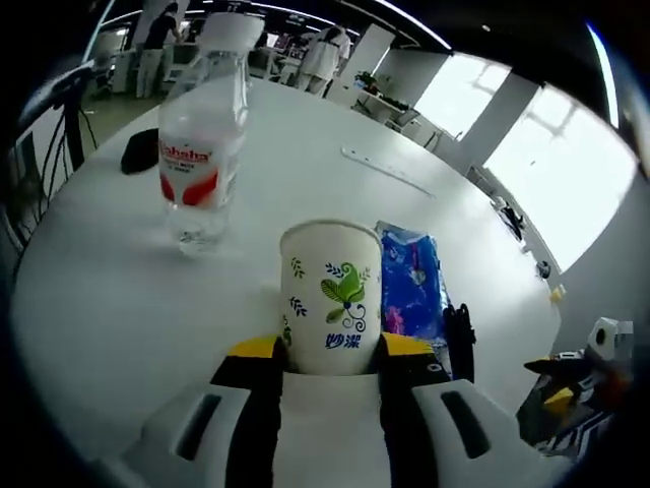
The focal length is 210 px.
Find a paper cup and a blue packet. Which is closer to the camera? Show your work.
Paper cup: at (330, 256), depth ≈ 10.4 cm
Blue packet: at (413, 294), depth ≈ 21.0 cm
Compare the depths: 10.4 < 21.0
Answer: paper cup
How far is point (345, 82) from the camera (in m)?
2.470
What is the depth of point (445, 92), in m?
3.010
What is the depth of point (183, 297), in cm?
13.4
